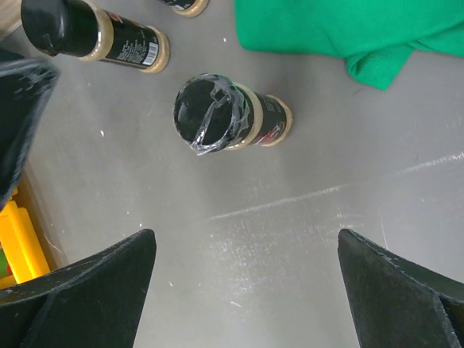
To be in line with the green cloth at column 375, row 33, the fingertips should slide 8.3 centimeters right.
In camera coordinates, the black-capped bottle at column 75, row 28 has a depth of 19.3 centimeters.
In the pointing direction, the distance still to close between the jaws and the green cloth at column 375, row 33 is 12.9 centimeters.
